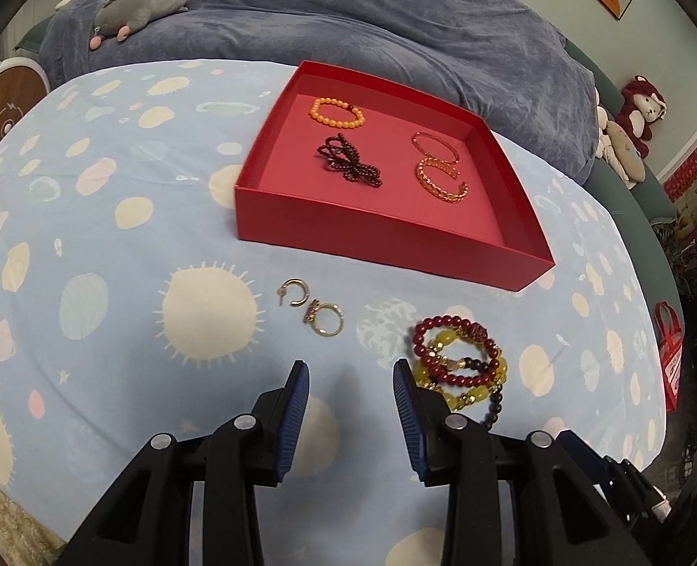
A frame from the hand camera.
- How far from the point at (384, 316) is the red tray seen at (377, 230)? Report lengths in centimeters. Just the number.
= 5.5
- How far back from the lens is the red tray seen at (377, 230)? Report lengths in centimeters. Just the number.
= 17.3
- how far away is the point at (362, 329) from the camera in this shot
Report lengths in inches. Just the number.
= 7.1
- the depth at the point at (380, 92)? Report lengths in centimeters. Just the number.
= 29.6
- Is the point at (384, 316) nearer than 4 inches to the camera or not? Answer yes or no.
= no
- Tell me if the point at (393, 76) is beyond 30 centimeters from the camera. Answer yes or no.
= yes
